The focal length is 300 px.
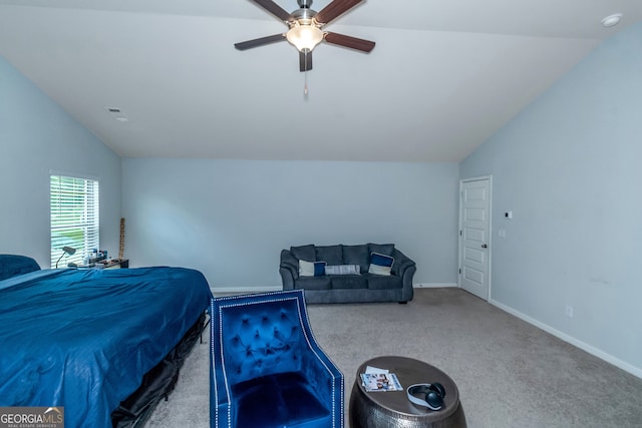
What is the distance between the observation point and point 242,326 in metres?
2.08

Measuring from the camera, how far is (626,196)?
9.83 ft

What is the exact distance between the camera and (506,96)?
4.00 m

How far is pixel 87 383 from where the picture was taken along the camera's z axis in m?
1.61

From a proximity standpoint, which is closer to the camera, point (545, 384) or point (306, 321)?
point (306, 321)

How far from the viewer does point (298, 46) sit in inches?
83.0

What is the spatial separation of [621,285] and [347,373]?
287 centimetres

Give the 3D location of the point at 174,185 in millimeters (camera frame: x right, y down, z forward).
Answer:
(-2653, -507, 5488)

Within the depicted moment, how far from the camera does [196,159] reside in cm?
552

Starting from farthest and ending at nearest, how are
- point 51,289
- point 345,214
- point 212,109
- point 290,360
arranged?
1. point 345,214
2. point 212,109
3. point 51,289
4. point 290,360

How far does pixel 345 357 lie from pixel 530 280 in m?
2.85

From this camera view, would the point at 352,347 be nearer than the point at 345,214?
Yes

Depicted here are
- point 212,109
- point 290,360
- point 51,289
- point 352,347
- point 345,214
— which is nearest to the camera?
point 290,360

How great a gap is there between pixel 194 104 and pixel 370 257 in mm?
3665

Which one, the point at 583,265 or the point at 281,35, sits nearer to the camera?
the point at 281,35

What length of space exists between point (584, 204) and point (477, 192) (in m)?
1.94

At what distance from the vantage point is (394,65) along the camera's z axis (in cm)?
347

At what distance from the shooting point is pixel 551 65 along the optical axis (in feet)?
11.6

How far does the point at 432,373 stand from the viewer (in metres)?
2.01

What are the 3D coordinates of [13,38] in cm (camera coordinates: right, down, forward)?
(-308, -176, 304)

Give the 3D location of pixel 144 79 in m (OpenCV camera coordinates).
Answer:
(-2.05, -1.57, 3.55)

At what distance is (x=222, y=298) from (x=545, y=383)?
2879mm

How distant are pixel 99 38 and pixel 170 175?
2.71 m
